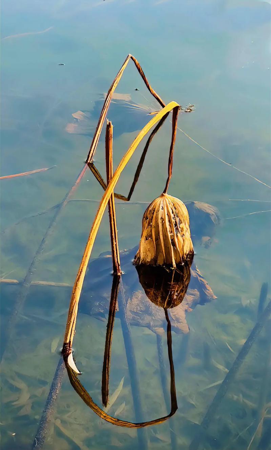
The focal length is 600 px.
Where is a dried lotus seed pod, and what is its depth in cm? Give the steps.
Pixel: (165, 234)
Edge pixels: (161, 264), (170, 196)
Apparent span = sqrt((170 - 161)^2 + (264 - 196)^2) = 69 px
True span: about 9.7 cm
Depth = focal length * true span / apparent span = 600 * 9.7 / 69 = 84.3 cm
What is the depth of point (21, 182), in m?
1.062
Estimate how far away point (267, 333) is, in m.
0.786
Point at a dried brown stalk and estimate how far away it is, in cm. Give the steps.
Pixel: (97, 224)
Edge pixels: (63, 350), (170, 101)
Apparent span = sqrt((170 - 63)^2 + (350 - 101)^2) = 271 px
True span: about 30.4 cm
Depth = focal length * true span / apparent span = 600 * 30.4 / 271 = 67.3 cm
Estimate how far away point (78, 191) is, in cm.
102.9
